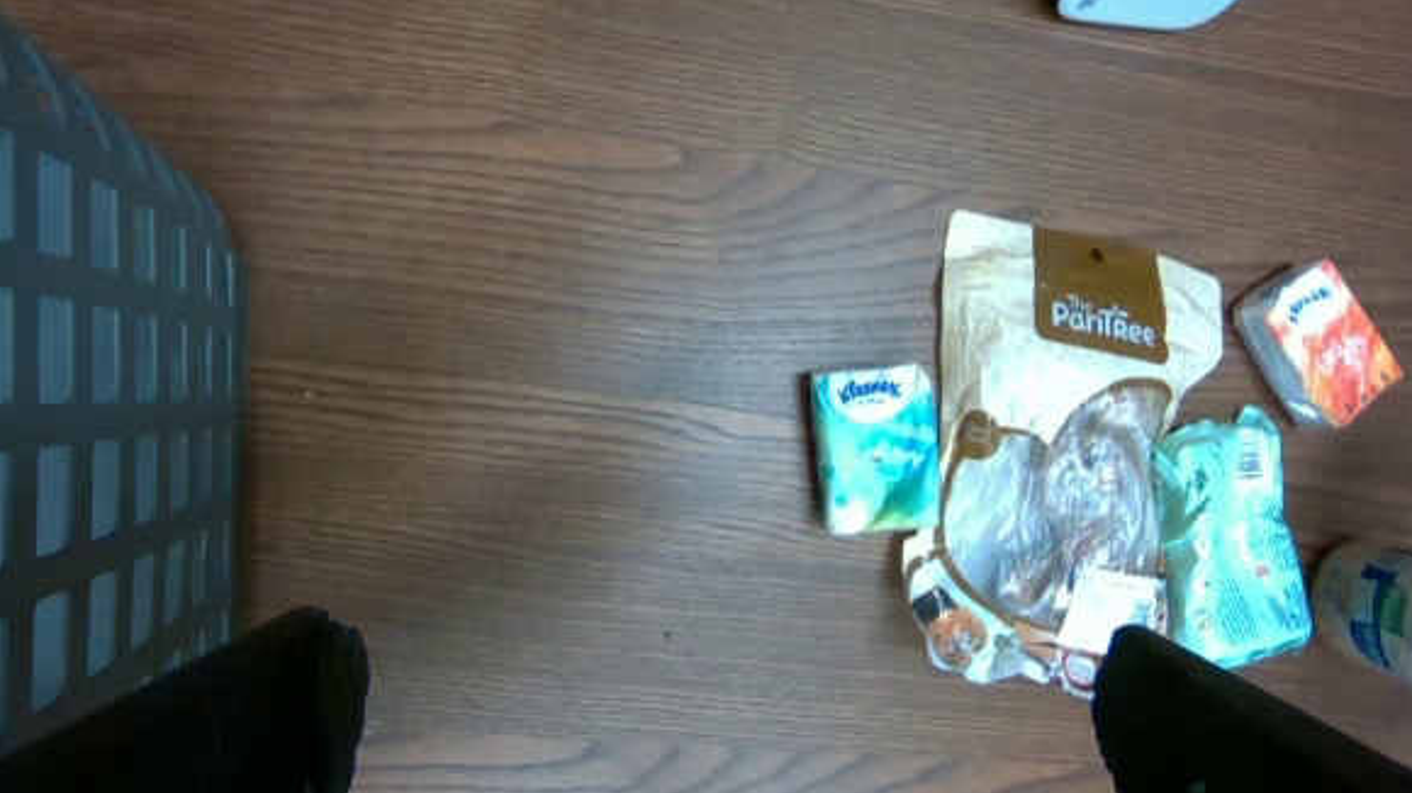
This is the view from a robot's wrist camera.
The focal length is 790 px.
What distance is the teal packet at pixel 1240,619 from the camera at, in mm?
About 386 mm.

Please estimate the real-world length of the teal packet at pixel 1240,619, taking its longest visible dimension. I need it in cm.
Best guess, 11.9 cm.

